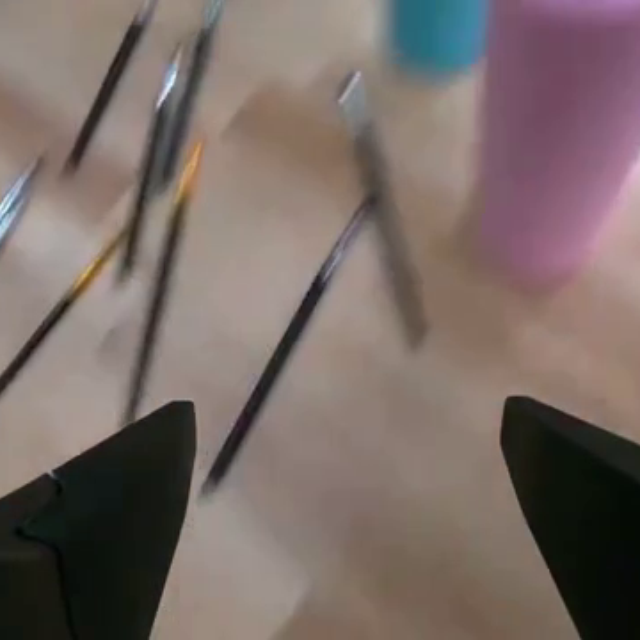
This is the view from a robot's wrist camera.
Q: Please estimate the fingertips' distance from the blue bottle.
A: about 20.7 centimeters
